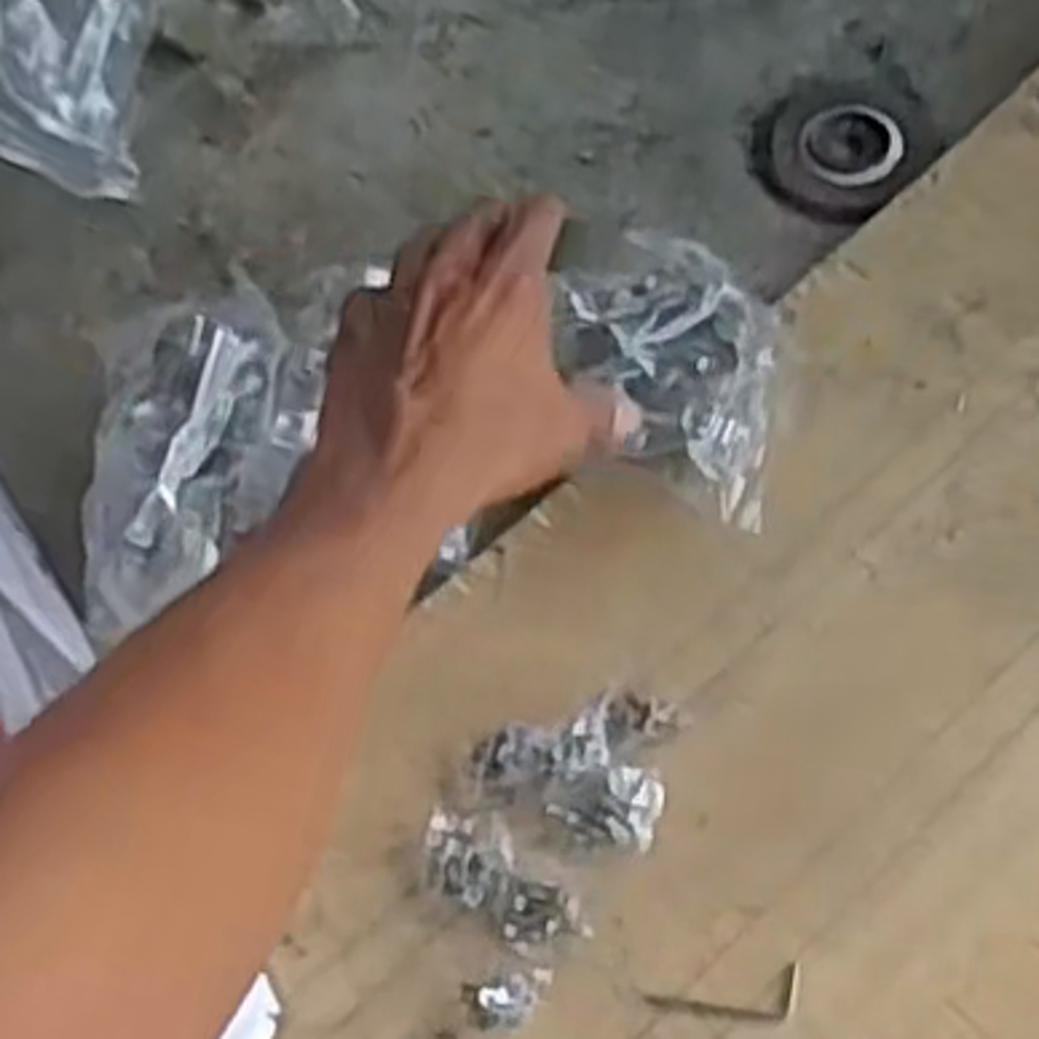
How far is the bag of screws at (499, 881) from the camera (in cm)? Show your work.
Edges: (426, 822), (588, 935)
True size: about 7.0 cm
Size in pixels = sqrt((588 - 426)^2 + (935 - 822)^2) = 198 px
Focal length: about 1580 px
Distance = focal length * true size / size in pixels = 1580 * 7.0 / 198 = 55.9 cm
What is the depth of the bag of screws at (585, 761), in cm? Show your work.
Edges: (462, 775), (656, 775)
True size: about 7.1 cm
Size in pixels = 656 - 462 = 194 px
Distance = focal length * true size / size in pixels = 1580 * 7.1 / 194 = 57.8 cm
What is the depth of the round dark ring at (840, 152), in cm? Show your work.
Edges: (753, 151), (926, 151)
True size: about 8.2 cm
Size in pixels = 926 - 753 = 173 px
Distance = focal length * true size / size in pixels = 1580 * 8.2 / 173 = 74.9 cm
